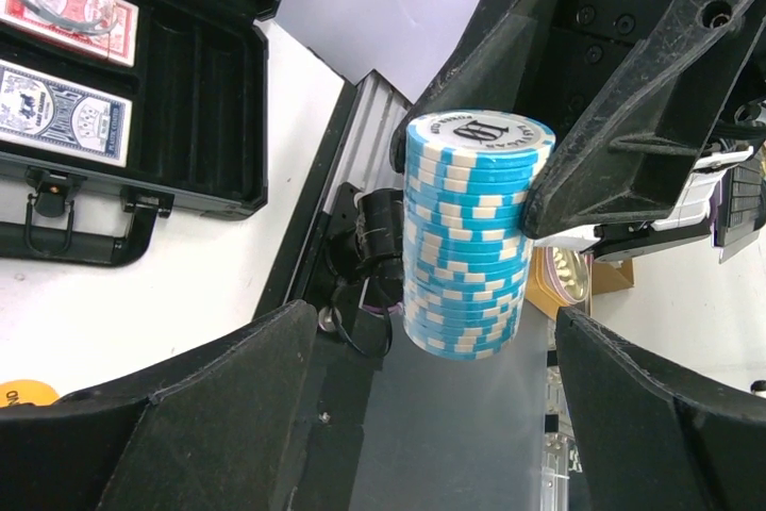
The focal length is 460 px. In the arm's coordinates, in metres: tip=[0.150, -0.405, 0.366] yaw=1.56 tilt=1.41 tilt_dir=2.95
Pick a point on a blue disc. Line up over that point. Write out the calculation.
Blue disc: at (439, 169)
Spot straight below the gripper: (432, 313)
Error right in the image ≈ -0.034 m
Error up in the image ≈ 0.021 m
Image right, in the arm's axes = (cos(yaw), sin(yaw)) = (cos(1.56), sin(1.56)) = (0.011, 1.000)
Image up, in the arm's axes = (-sin(yaw), cos(yaw)) = (-1.000, 0.011)
Move = error right × image right + error up × image up = -0.034 × (0.011, 1.000) + 0.021 × (-1.000, 0.011) = (-0.021, -0.034) m
Target = tip + move = (0.150, -0.405) + (-0.021, -0.034) = (0.129, -0.439) m
Length of the move = √((-0.021)² + (-0.034)²) = 0.040 m
Lined up before the move (within 0.02 m)? 0.040 ≥ 0.02, so no
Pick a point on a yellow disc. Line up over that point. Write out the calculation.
Yellow disc: at (23, 391)
Spot straight below the gripper: (432, 313)
Error right in the image ≈ -0.061 m
Error up in the image ≈ 0.003 m
Image right, in the arm's axes = (cos(yaw), sin(yaw)) = (cos(1.56), sin(1.56)) = (0.011, 1.000)
Image up, in the arm's axes = (-sin(yaw), cos(yaw)) = (-1.000, 0.011)
Move = error right × image right + error up × image up = -0.061 × (0.011, 1.000) + 0.003 × (-1.000, 0.011) = (-0.004, -0.061) m
Target = tip + move = (0.150, -0.405) + (-0.004, -0.061) = (0.146, -0.466) m
Length of the move = √((-0.004)² + (-0.061)²) = 0.061 m
Lined up before the move (within 0.02 m)? 0.061 ≥ 0.02, so no
